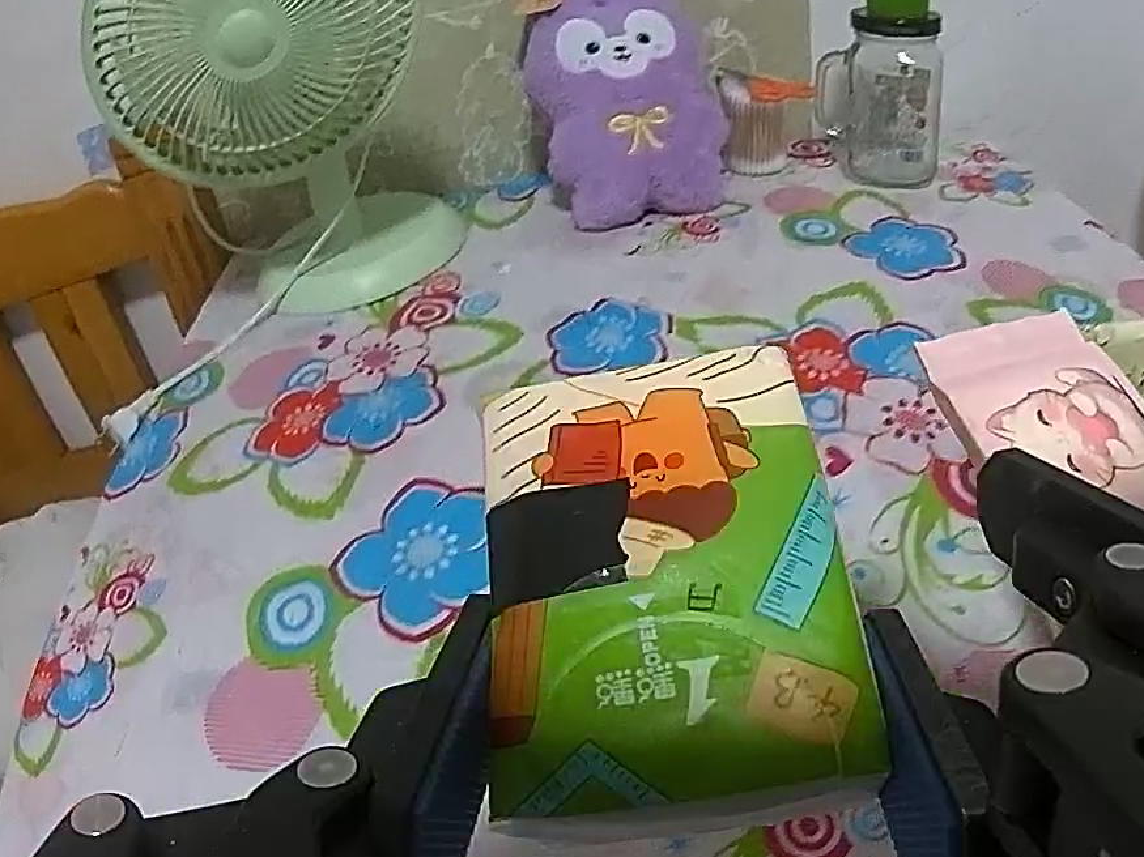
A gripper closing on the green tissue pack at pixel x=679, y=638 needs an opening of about 48mm.
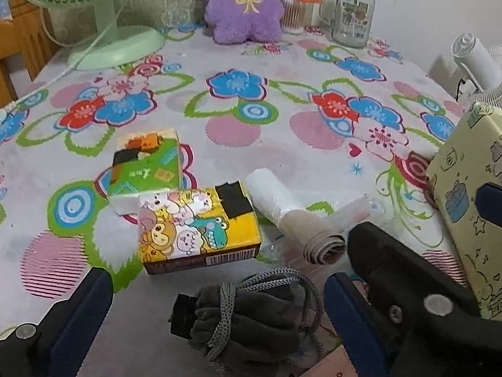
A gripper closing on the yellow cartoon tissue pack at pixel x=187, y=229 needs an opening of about 51mm.
